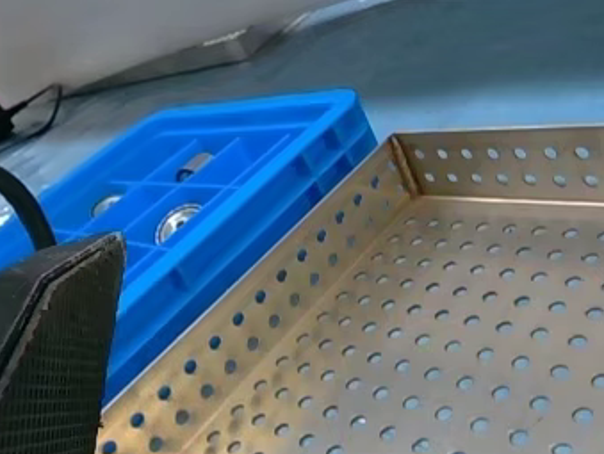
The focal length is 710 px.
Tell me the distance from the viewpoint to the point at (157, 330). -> about 30.3 cm
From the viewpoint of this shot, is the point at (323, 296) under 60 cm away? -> yes
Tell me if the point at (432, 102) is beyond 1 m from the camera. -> no
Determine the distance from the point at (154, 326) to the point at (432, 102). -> about 25.1 cm
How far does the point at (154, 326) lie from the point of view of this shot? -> about 30.4 cm
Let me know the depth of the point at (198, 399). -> about 29.6 cm
